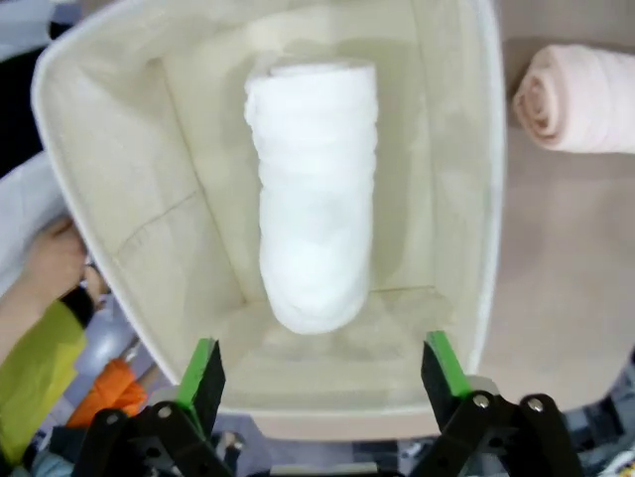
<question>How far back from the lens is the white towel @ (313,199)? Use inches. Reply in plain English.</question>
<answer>From the lens, the white towel @ (313,199) is about 8.6 inches away.</answer>
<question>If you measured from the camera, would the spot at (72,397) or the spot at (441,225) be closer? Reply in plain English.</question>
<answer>In the depth comparison of the spot at (72,397) and the spot at (441,225), the closer one is the spot at (441,225).</answer>
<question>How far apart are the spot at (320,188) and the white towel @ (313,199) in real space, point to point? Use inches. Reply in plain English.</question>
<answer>Straight-line distance, the spot at (320,188) to the white towel @ (313,199): 0.4 inches.</answer>
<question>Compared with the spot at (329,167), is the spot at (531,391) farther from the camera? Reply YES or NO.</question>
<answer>YES.</answer>
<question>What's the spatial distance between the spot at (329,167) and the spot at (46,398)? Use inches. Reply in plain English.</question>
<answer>The spot at (329,167) and the spot at (46,398) are 58.5 inches apart.</answer>
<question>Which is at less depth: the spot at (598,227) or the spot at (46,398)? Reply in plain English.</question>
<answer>Out of the spot at (598,227) and the spot at (46,398), closest to the camera is the spot at (598,227).</answer>
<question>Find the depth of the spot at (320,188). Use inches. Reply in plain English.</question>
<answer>From the lens, the spot at (320,188) is about 8.4 inches away.</answer>
